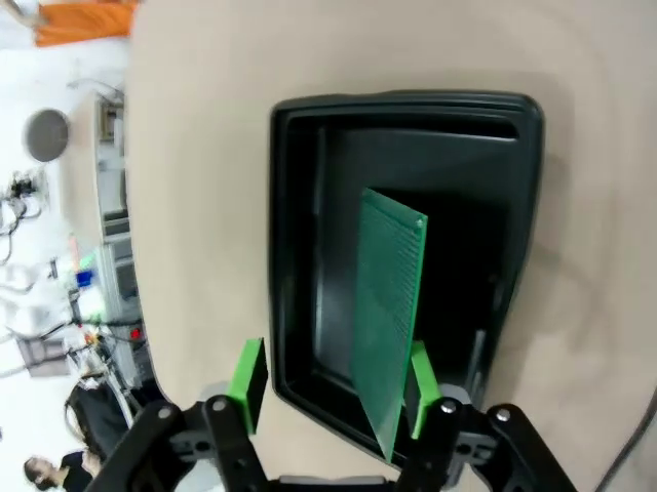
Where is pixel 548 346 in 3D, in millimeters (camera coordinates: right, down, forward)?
(102, 42, 145)

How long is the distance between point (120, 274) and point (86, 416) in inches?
27.66

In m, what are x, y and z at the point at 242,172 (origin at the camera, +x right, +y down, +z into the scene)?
(-0.065, -0.063, 0.268)

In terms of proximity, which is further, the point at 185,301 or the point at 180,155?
the point at 185,301

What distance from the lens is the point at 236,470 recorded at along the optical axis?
7.6 centimetres

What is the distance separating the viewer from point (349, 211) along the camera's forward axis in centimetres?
20.6

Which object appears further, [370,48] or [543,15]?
[370,48]

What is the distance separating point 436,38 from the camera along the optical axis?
0.149m

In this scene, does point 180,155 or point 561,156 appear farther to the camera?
point 180,155

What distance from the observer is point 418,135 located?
167mm

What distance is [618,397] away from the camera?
12.3 centimetres

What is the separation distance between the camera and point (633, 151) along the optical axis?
0.342ft

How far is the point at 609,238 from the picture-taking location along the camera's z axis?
0.391 ft

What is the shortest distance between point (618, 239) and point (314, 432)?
25.6 cm

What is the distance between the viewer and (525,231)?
12.0 centimetres

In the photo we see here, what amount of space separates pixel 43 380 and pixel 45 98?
83.72 inches

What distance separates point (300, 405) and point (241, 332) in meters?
0.108
